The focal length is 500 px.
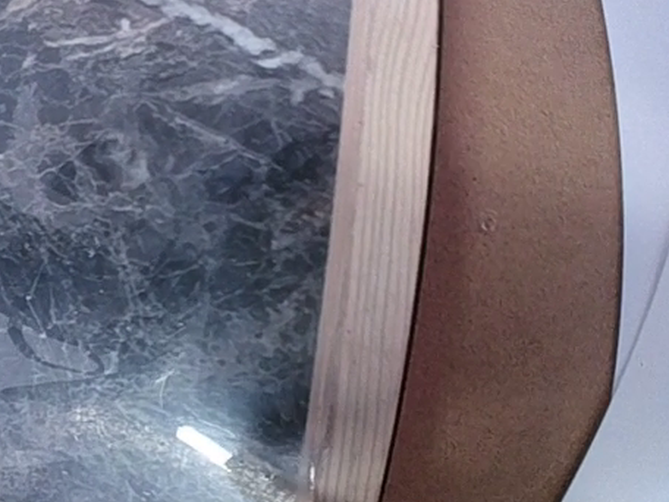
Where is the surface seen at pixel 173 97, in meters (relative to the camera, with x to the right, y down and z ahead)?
(-0.043, -0.043, 0.129)

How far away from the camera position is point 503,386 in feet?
0.362

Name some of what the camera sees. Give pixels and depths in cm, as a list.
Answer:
- brown backing board (515, 229): 11.1 cm

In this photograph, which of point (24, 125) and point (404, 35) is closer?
point (404, 35)

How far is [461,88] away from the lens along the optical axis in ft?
0.372

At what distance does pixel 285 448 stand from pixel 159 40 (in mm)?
118

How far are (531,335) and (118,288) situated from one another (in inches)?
4.28

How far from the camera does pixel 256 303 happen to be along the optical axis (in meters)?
0.124

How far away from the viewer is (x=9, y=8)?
14.1cm

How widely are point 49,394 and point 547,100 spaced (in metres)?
0.164

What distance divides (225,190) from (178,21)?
0.174 ft

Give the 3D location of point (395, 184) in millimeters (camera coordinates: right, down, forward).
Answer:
(13, -14, 107)

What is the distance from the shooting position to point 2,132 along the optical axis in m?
0.140

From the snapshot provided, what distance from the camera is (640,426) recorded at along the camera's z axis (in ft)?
0.344

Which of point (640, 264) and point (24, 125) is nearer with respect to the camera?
point (640, 264)

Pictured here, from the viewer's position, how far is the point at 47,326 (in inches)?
5.33

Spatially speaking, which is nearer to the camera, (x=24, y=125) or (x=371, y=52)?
(x=371, y=52)

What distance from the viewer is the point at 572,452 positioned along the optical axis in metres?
0.107
